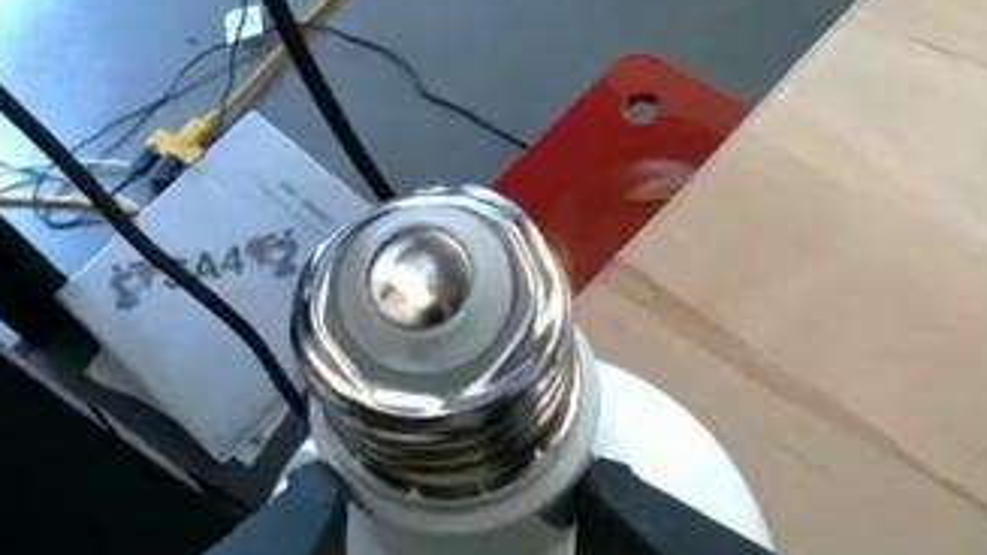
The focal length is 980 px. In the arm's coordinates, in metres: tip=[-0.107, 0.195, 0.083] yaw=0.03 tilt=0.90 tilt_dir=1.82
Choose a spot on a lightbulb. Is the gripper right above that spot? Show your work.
Lightbulb: pixel (439, 441)
Where the gripper would land: (474, 510)
Error right in the picture: about 0.000 m
Error up in the picture: about 0.000 m
Picture right, in the arm's axes = (cos(yaw), sin(yaw)) = (cos(0.03), sin(0.03)) = (1.000, 0.030)
Picture up, in the arm's axes = (-sin(yaw), cos(yaw)) = (-0.030, 1.000)
Move = error right * picture right + error up * picture up = 0.000 * (1.000, 0.030) + 0.000 * (-0.030, 1.000) = (0.000, 0.000) m
Goal = tip + move = (-0.107, 0.195) + (0.000, 0.000) = (-0.107, 0.195) m
Distance to move = sqrt(0.000^2 + 0.000^2) = 0.000 m
Lined up (within 0.02 m)? 0.000 < 0.02, so yes
